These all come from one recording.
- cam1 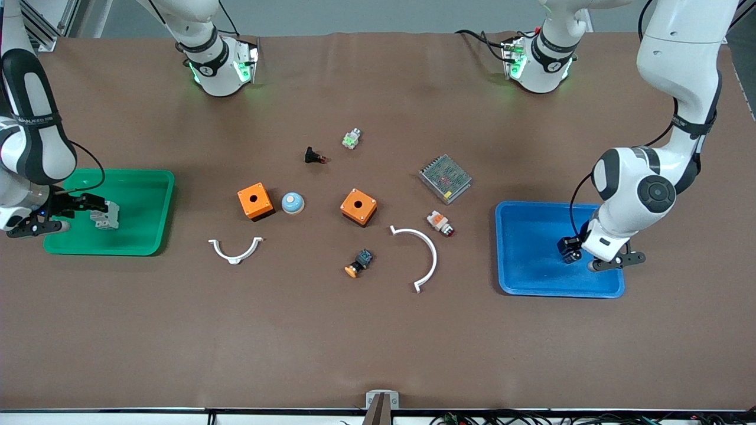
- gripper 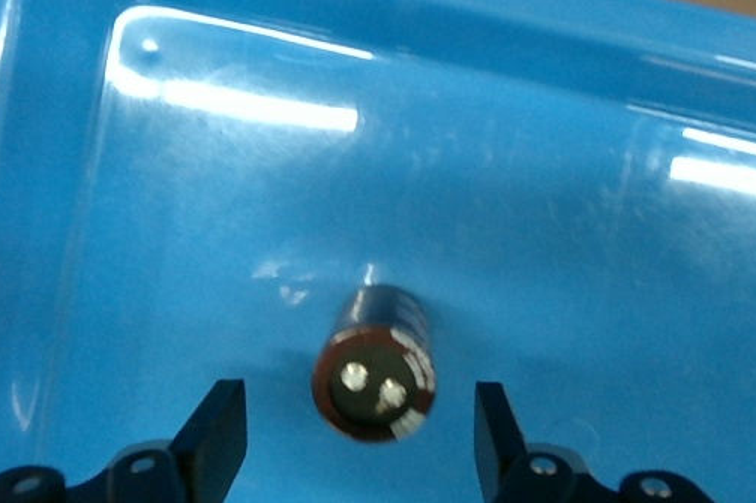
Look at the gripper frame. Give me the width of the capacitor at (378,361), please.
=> 3.0 centimeters.
